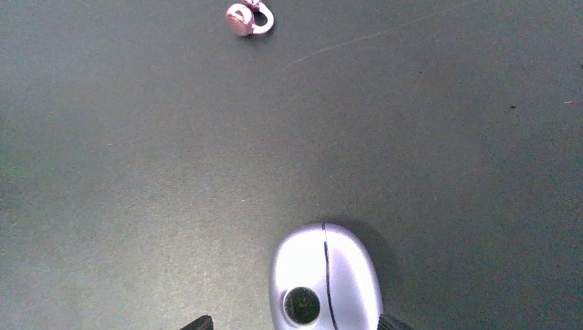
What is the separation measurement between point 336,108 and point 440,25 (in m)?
0.075

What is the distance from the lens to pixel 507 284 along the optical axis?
0.134 m

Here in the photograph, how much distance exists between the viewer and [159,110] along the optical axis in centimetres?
18.2

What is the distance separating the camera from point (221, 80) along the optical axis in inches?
7.09

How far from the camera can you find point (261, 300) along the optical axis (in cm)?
14.9

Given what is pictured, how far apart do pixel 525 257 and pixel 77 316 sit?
230mm

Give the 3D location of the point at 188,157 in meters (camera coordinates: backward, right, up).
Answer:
(-0.172, -0.058, 0.005)

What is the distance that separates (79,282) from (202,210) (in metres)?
0.082

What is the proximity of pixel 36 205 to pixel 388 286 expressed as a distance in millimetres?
210

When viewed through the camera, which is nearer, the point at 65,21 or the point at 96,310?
the point at 96,310

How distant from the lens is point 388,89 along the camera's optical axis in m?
0.162

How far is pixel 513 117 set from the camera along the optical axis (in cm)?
14.9

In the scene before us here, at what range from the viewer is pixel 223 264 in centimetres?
15.6

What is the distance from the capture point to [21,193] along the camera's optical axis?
7.28 inches

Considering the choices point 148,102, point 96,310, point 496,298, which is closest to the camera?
point 496,298

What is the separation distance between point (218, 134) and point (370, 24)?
0.110 metres

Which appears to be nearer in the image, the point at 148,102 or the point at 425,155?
the point at 425,155

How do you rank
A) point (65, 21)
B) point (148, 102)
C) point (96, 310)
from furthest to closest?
point (65, 21) → point (148, 102) → point (96, 310)

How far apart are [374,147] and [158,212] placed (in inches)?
4.90

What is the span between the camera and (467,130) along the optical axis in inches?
5.95

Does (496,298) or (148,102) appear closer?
(496,298)

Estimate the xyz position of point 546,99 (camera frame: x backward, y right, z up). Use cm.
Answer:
(-14.8, 13.0, 3.4)

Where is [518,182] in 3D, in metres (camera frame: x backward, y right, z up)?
(-0.142, 0.111, -0.008)
